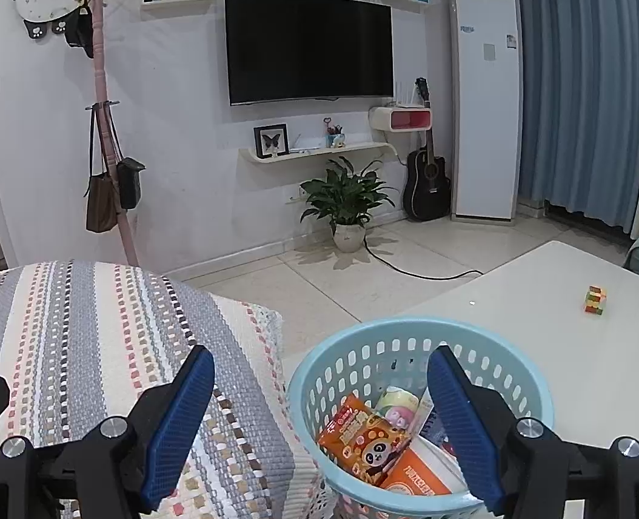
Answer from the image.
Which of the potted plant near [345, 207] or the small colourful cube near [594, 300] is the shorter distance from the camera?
The small colourful cube

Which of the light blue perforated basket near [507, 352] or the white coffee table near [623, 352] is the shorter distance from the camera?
The light blue perforated basket

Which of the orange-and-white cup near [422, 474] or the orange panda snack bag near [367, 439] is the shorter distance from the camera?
The orange-and-white cup

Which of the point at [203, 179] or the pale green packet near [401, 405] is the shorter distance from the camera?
The pale green packet near [401, 405]

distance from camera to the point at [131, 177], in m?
1.434 m

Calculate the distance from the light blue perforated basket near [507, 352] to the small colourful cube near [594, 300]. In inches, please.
26.6 in

